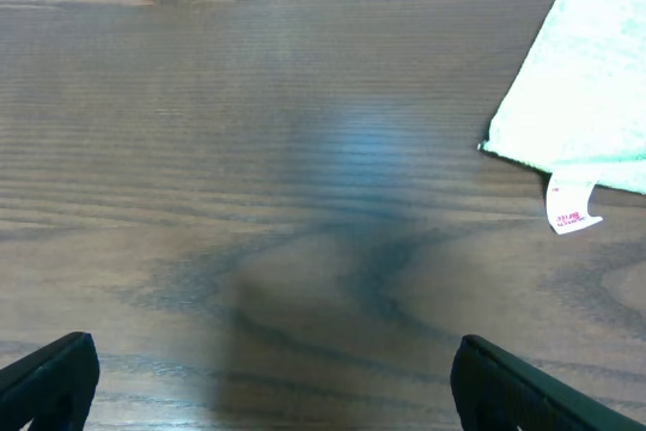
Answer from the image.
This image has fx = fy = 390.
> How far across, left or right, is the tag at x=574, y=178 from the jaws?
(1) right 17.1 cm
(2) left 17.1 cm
1
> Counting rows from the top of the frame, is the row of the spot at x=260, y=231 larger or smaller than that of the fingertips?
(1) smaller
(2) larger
1
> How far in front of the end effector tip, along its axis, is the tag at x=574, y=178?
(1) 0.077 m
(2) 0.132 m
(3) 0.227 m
2
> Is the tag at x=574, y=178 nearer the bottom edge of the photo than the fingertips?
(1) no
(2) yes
1
